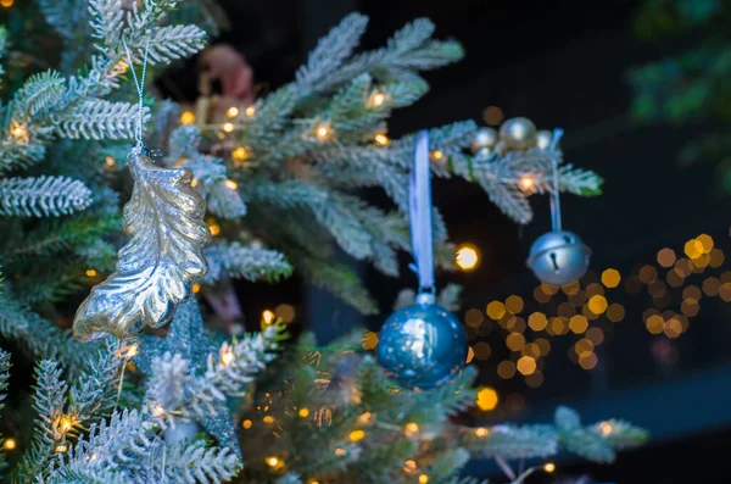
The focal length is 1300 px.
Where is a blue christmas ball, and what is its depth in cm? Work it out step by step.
Pixel: (422, 345)
Opposite edges: (400, 385), (442, 307)
Apparent span = sqrt((442 - 400)^2 + (385 - 307)^2) = 89 px
Actual span: about 7.4 cm
Depth = focal length * actual span / apparent span = 1300 * 7.4 / 89 = 108.1 cm
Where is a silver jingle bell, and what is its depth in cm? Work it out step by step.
Pixel: (558, 257)
Opposite edges: (528, 259), (589, 256)
Apparent span = sqrt((589 - 528)^2 + (259 - 256)^2) = 61 px
Actual span: about 5.4 cm
Depth = focal length * actual span / apparent span = 1300 * 5.4 / 61 = 115.1 cm
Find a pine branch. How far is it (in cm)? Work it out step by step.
Pixel: (44, 421)
Opposite edges: (31, 482), (55, 362)
Apparent span = sqrt((55 - 31)^2 + (482 - 362)^2) = 122 px
Actual span: about 8.8 cm
Depth = focal length * actual span / apparent span = 1300 * 8.8 / 122 = 93.8 cm
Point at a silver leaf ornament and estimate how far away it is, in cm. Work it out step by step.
Pixel: (149, 254)
Opposite edges: (117, 337), (183, 168)
Apparent span = sqrt((183 - 117)^2 + (337 - 168)^2) = 181 px
Actual span: about 12.9 cm
Depth = focal length * actual span / apparent span = 1300 * 12.9 / 181 = 92.7 cm
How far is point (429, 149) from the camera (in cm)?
121.0
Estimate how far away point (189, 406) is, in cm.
86.2
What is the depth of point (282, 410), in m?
1.121
